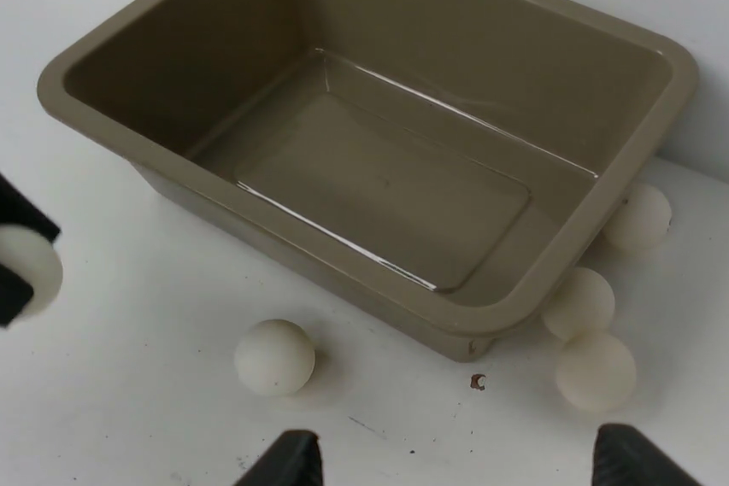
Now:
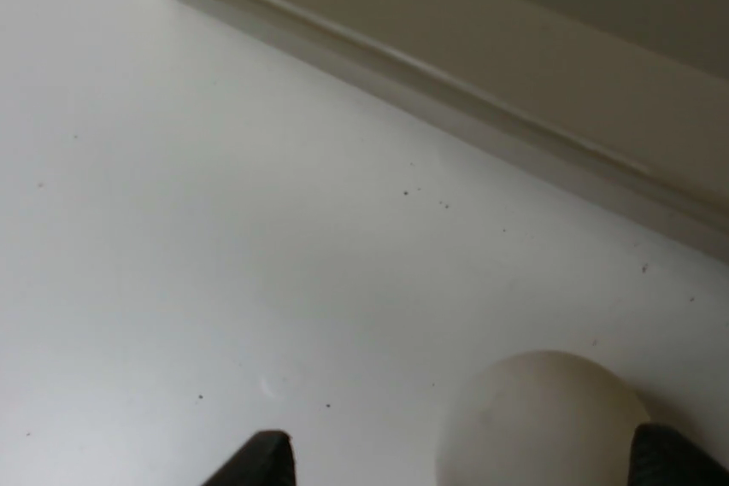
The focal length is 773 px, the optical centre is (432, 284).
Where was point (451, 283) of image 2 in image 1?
[257, 311]
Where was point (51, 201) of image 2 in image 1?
[91, 267]
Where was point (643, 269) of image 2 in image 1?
[333, 312]
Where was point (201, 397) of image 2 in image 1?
[145, 345]
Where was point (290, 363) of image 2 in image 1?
[185, 335]
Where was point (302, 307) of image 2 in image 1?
[194, 315]
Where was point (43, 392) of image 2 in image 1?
[76, 339]
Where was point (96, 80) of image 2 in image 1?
[119, 222]
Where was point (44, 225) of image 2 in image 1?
[87, 277]
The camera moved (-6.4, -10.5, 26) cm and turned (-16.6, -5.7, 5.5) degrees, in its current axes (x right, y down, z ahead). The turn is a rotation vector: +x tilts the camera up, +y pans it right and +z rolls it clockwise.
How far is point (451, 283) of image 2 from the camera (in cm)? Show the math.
Match in image 1: (257, 311)
Lens distortion: small
Without the rotation = (257, 311) rotated by (16.6, 5.7, -5.5) degrees = (325, 98)
Disparity in y = 98 − 283 = -185 px
Pixels from centre = 98 − 284 = -186 px
Depth = (focal length × move down − pixels from centre × move ahead) / disparity = (773 × (-10.5) − (-186) × 26) / (-185) = (-8116.5 − (-4836)) / (-185) = -3280.5 / (-185) = 17.7 cm
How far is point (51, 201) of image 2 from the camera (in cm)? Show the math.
Match in image 1: (91, 267)
Lens distortion: small
Without the rotation = (91, 267) rotated by (16.6, 5.7, -5.5) degrees = (156, 71)
Disparity in y = 71 − 201 = -130 px
Pixels from centre = 71 − 284 = -213 px
Depth = (focal length × move down − pixels from centre × move ahead) / disparity = (773 × (-10.5) − (-213) × 26) / (-130) = (-8116.5 − (-5538)) / (-130) = -2578.5 / (-130) = 19.8 cm
